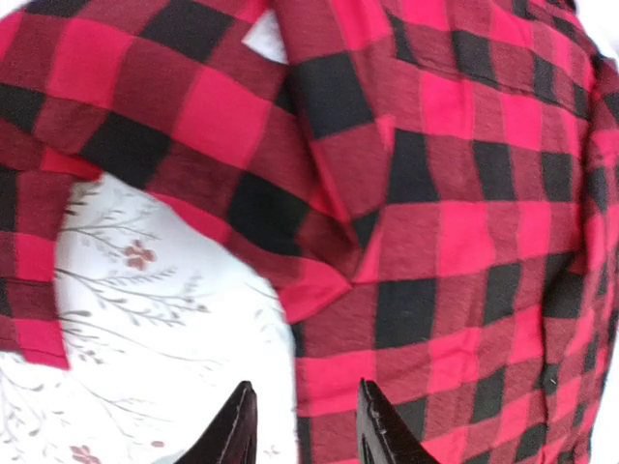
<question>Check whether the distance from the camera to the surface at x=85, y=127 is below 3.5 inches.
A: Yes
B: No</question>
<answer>B: No</answer>
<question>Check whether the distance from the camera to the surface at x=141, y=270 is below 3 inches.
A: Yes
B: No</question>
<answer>B: No</answer>
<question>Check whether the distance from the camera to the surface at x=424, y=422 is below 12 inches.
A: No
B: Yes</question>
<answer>B: Yes</answer>
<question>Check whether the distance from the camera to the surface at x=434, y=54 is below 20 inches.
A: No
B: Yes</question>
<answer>B: Yes</answer>
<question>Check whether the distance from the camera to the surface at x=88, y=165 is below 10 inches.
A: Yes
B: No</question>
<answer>A: Yes</answer>
